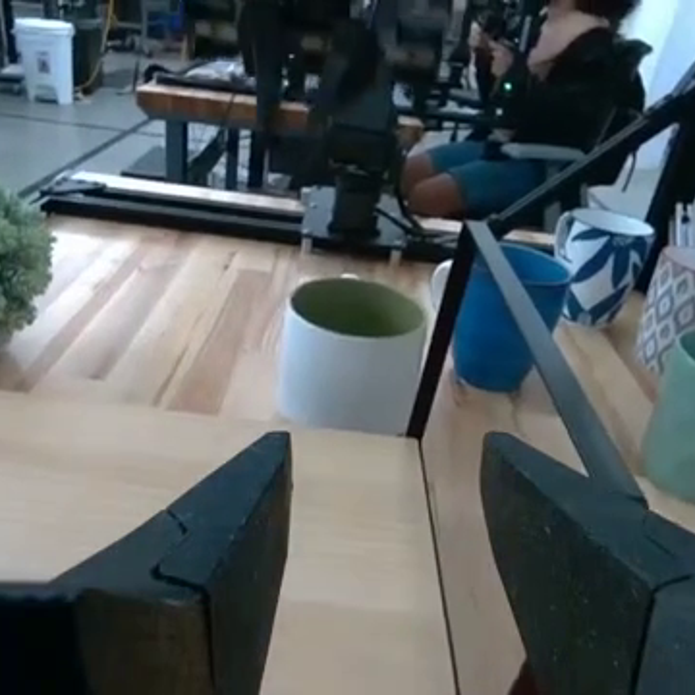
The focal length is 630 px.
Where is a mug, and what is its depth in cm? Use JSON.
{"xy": [601, 248], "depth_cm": 60.5}
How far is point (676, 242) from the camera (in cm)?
70.2
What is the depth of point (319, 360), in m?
0.390
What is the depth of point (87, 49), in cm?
496.3
